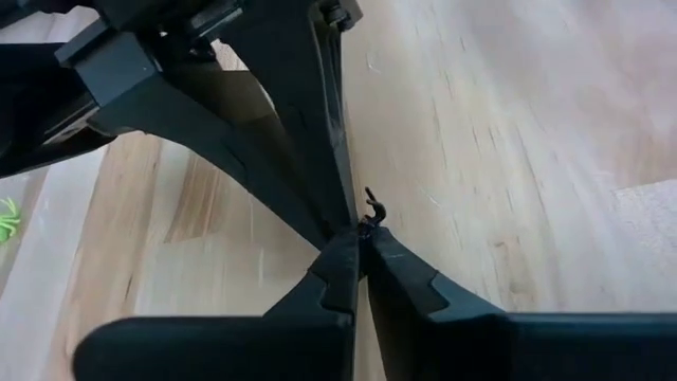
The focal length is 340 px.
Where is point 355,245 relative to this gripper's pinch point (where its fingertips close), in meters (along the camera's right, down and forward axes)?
(-0.005, -0.003, -0.018)

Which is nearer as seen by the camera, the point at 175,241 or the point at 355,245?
the point at 355,245

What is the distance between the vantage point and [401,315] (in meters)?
0.071

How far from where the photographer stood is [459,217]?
112 millimetres

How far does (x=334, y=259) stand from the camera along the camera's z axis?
0.265 ft

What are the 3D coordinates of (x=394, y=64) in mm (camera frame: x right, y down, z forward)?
(25, -54, 151)

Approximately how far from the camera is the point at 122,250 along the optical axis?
156 millimetres

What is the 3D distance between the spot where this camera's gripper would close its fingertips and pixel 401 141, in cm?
4.5

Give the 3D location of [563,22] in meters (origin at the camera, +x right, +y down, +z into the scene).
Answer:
(0.088, -0.064, 0.132)

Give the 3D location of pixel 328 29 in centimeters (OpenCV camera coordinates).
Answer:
(-0.2, -4.9, 10.5)

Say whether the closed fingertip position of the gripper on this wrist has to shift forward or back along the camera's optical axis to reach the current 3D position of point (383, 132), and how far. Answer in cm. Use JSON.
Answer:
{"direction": "forward", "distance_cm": 2.8}

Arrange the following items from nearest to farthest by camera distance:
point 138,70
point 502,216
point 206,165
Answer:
1. point 138,70
2. point 502,216
3. point 206,165

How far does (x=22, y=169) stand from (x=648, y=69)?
0.215m

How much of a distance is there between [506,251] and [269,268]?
8.0cm

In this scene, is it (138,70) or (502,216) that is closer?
(138,70)

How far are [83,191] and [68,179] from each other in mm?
19

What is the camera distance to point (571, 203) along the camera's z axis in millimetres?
103

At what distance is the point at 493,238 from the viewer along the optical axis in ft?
0.347

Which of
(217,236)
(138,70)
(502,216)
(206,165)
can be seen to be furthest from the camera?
(206,165)

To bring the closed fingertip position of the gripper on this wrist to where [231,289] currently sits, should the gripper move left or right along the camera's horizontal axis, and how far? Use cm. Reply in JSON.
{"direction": "left", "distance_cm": 5.0}

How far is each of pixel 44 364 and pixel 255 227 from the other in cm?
10.5

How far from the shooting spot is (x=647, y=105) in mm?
108

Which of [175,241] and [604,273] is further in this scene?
[175,241]

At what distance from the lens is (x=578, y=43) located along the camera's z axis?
126mm

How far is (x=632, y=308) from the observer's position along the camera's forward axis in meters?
0.087

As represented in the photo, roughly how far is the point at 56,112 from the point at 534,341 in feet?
0.449

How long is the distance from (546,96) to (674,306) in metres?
0.072
